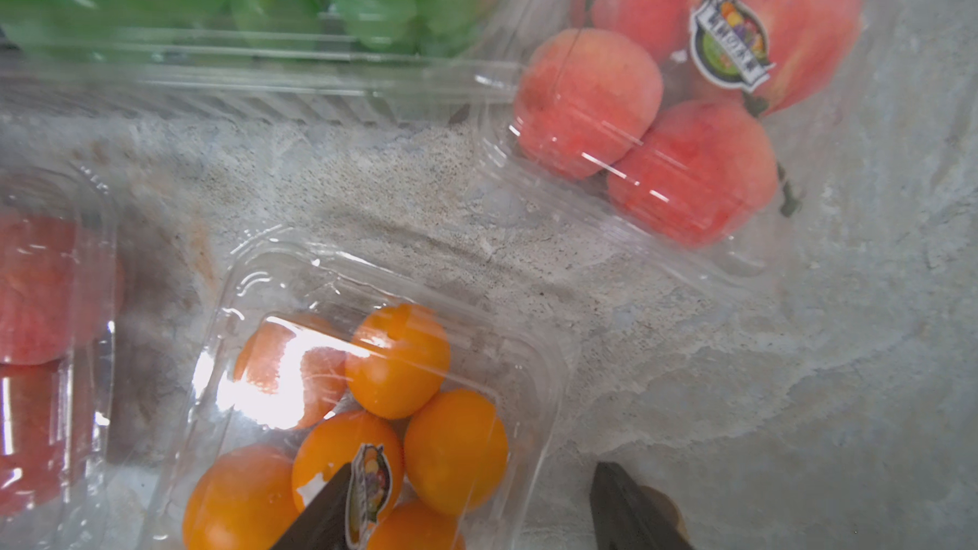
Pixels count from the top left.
[request] Move the end effector until it points at the sticker at (730, 38) — how far in each direction, sideways and vertical? Round it.
[reply] right by 7 centimeters / up by 10 centimeters
[request] If we only count the gripper's forward direction, how far is the sticker at (730, 38) from the fingertips? Round it.
[reply] roughly 6 centimeters
